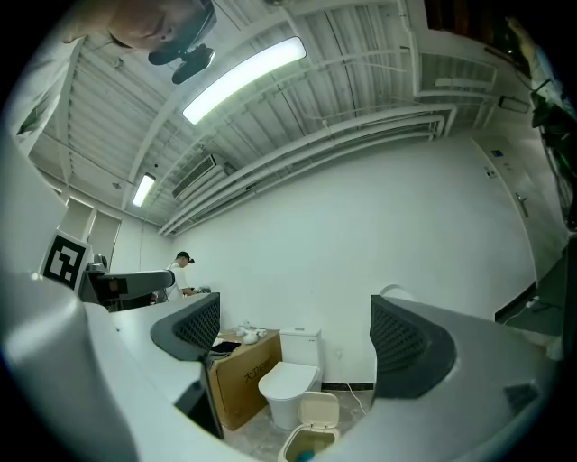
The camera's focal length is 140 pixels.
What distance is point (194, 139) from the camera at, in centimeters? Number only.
141.4
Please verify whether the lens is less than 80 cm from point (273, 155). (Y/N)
N
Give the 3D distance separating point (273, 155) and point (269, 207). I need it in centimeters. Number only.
71.0
